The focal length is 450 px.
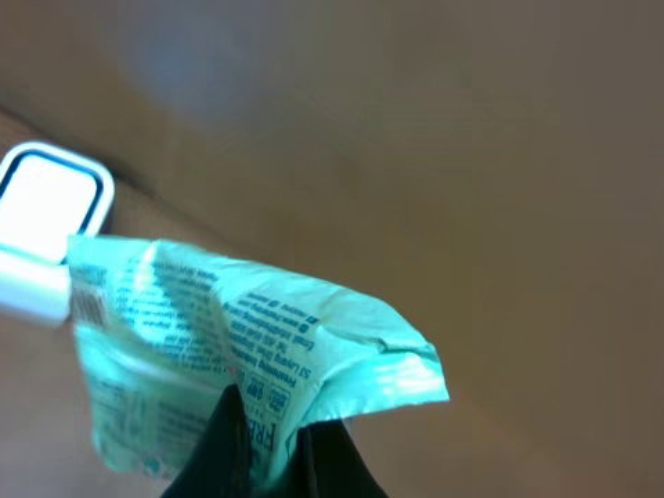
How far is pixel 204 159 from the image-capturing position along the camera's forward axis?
0.423 m

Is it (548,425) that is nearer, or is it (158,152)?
(158,152)

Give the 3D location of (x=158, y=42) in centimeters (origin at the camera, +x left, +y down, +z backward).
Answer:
(13.5, -16.1, -33.5)

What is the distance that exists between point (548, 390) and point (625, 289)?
0.172 m

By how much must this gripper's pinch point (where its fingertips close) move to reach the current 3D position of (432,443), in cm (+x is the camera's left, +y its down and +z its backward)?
(-10.8, 16.0, -36.3)

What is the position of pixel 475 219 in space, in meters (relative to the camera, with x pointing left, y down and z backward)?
(-0.114, -0.024, -0.374)

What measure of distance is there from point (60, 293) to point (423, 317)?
1.164 feet

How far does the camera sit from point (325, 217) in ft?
1.412

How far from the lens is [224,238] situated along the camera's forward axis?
48.0 cm

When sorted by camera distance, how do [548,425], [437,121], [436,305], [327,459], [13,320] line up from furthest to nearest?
[548,425]
[436,305]
[13,320]
[437,121]
[327,459]

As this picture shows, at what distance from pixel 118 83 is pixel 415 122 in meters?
0.262

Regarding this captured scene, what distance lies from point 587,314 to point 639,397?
12.9cm

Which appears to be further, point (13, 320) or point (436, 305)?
point (436, 305)

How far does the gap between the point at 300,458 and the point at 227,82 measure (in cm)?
32.7

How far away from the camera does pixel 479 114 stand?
0.303 metres

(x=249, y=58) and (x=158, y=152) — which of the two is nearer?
(x=249, y=58)

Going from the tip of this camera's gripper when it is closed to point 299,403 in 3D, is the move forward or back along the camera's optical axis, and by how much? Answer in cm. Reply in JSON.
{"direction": "back", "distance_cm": 1.9}

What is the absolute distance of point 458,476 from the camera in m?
0.452

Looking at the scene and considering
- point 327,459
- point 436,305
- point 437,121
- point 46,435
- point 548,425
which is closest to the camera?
point 327,459

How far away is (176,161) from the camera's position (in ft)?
1.444

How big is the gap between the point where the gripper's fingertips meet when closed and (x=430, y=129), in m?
0.267

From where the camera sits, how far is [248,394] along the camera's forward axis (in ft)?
0.269

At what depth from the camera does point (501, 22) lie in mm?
263

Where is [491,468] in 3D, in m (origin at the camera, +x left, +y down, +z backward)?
(-0.161, 0.222, -0.469)

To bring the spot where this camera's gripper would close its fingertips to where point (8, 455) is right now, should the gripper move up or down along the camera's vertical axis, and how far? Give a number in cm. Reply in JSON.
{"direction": "down", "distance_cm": 12.6}

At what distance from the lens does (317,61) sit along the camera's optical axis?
1.003 feet

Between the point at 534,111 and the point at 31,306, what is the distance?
0.422 meters
